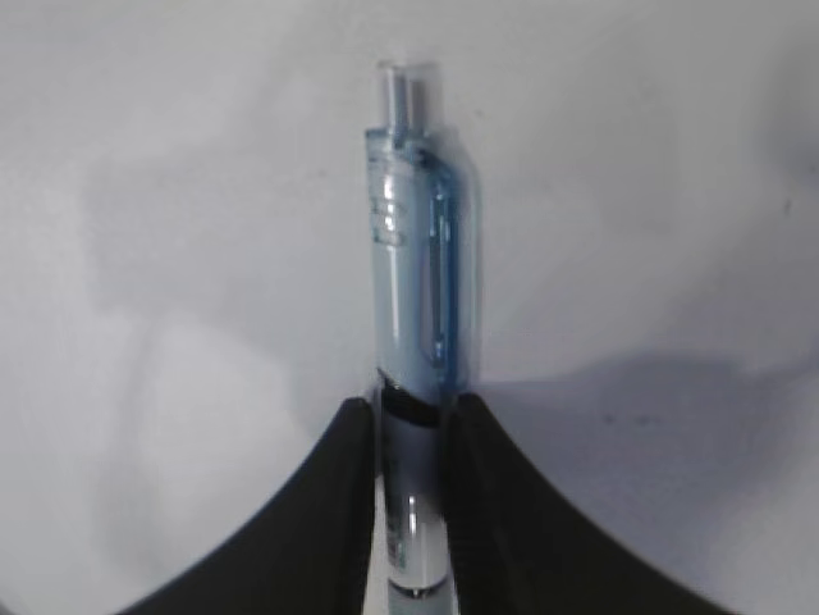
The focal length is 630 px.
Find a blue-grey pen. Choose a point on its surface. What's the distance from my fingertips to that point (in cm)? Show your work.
Where the fingertips would meet: pixel (405, 415), depth ≈ 12.1 cm
Blue-grey pen: pixel (413, 188), depth ≈ 10.6 cm
Forward = object depth - fingertip depth = 10.6 - 12.1 = -1.5 cm
Right of the fingertips ≈ 0.2 cm
Down from the fingertips ≈ -4.1 cm
Total distance = √(forward² + right² + down²) = √((-1.5)² + 0.2² + (-4.1)²) = 4.4 cm
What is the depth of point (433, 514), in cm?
11.3
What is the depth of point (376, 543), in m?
0.12
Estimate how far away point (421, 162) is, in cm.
10.6
